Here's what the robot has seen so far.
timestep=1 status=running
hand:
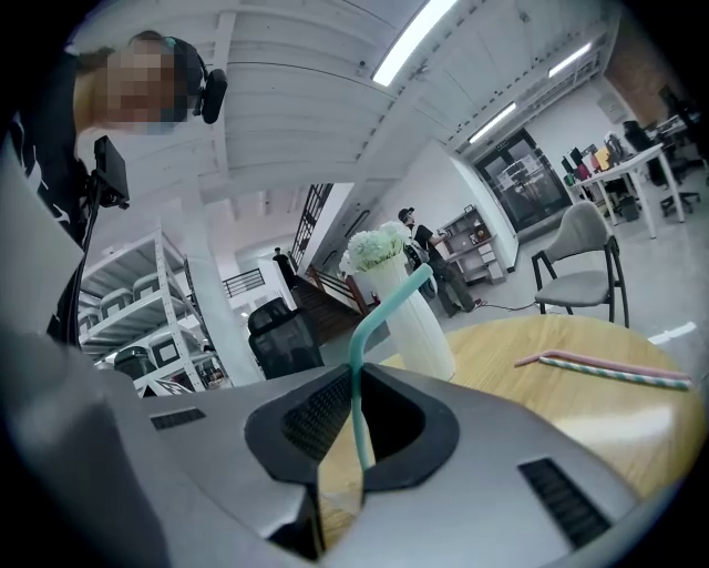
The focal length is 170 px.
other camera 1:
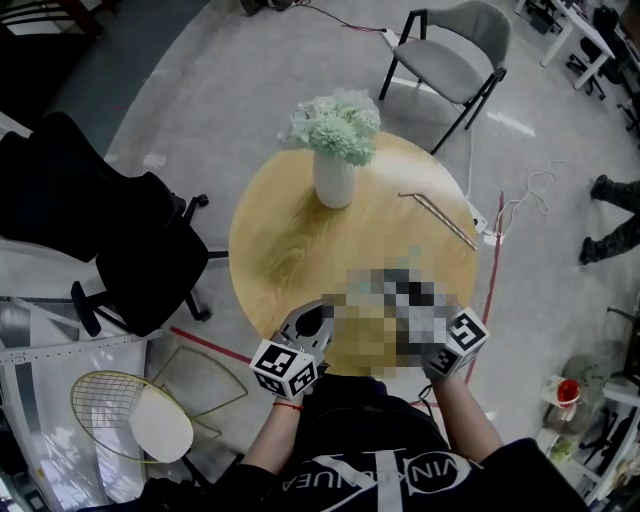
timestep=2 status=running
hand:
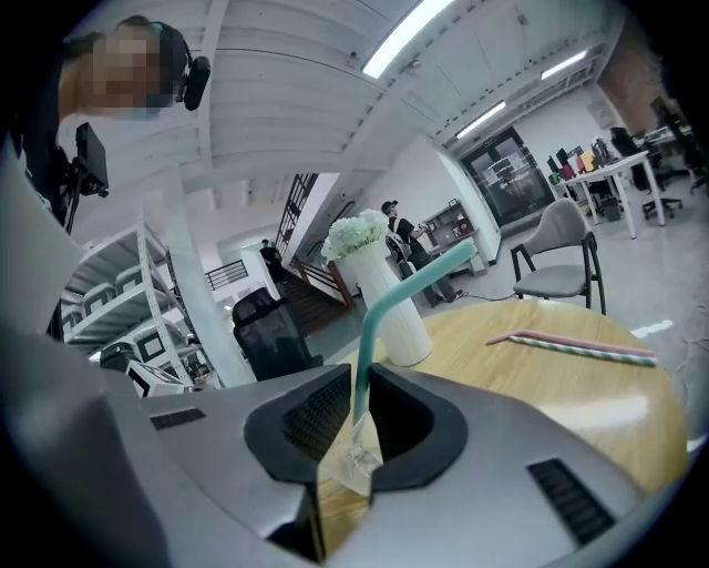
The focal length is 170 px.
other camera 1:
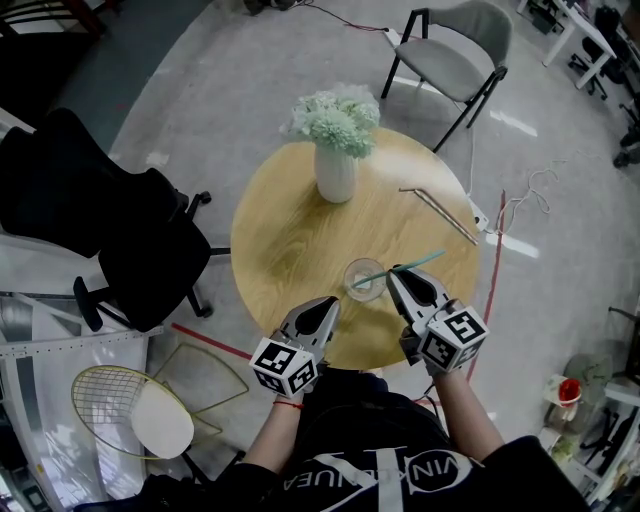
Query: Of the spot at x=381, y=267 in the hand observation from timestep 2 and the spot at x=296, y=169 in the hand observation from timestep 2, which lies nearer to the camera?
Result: Between the spot at x=296, y=169 in the hand observation from timestep 2 and the spot at x=381, y=267 in the hand observation from timestep 2, the nearer to the camera turns out to be the spot at x=381, y=267 in the hand observation from timestep 2.
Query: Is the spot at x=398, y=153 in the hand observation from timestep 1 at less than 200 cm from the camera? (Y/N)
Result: N.
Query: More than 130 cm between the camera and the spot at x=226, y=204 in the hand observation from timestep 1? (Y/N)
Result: Y.
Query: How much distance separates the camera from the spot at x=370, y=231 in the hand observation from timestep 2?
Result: Along the camera's viewing axis, the spot at x=370, y=231 in the hand observation from timestep 2 is 29 cm out.
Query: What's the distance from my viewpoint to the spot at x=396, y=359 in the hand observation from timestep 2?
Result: The camera sees the spot at x=396, y=359 in the hand observation from timestep 2 at a depth of 30 cm.
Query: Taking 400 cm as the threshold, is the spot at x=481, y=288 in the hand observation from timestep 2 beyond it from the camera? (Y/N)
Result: N.
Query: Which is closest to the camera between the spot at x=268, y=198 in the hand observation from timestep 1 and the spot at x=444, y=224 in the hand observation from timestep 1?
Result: From the camera's viewpoint, the closer of the spot at x=268, y=198 in the hand observation from timestep 1 and the spot at x=444, y=224 in the hand observation from timestep 1 is the spot at x=444, y=224 in the hand observation from timestep 1.
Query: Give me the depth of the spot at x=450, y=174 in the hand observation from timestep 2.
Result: From where the picture was taken, the spot at x=450, y=174 in the hand observation from timestep 2 is about 251 cm away.
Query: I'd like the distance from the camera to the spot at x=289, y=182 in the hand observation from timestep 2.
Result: The range from the camera to the spot at x=289, y=182 in the hand observation from timestep 2 is 383 cm.
